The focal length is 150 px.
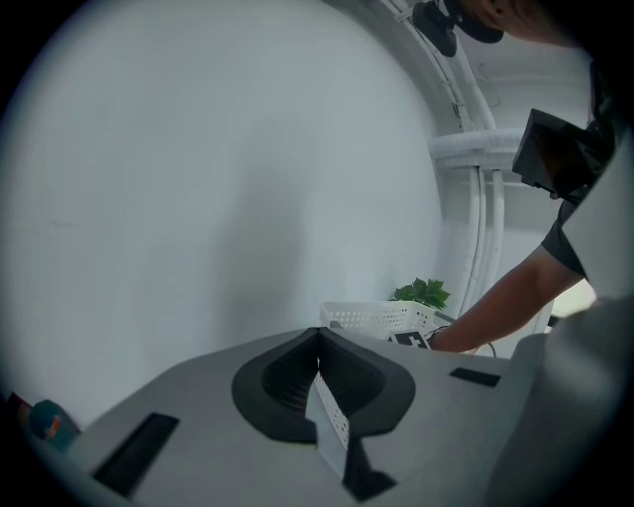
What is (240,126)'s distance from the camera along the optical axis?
285 mm

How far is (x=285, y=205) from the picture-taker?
0.395 meters

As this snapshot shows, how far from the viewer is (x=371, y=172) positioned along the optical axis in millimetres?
555

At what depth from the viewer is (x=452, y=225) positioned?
1.146 m

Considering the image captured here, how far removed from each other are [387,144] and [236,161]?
2.264 ft

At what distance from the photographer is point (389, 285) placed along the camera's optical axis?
0.769 meters

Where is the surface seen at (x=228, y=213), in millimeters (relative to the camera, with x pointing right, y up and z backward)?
(-208, 99, -320)

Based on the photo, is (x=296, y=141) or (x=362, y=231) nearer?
(x=296, y=141)

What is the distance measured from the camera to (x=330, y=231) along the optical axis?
49.1 cm

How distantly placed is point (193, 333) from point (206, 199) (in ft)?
1.129

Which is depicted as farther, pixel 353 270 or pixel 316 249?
pixel 353 270

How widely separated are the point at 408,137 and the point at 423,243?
73.5 centimetres

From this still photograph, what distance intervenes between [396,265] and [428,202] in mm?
627

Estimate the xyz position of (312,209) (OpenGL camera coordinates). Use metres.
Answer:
(-0.010, 0.137, -0.440)

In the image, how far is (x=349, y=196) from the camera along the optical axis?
0.510m

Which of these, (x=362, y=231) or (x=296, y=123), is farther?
(x=362, y=231)

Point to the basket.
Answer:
(381,318)

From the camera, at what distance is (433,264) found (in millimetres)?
1200
